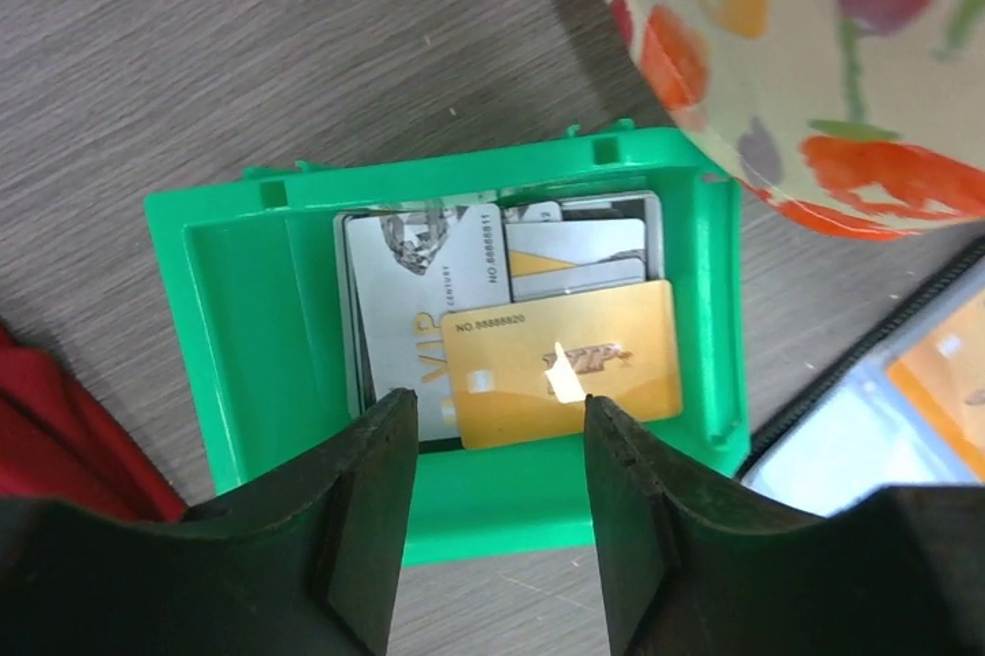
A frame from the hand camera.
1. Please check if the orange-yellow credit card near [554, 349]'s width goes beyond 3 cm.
yes
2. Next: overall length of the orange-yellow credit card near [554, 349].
I'd put the orange-yellow credit card near [554, 349] at 8.4 cm.
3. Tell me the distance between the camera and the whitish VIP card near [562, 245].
About 21.4 cm.
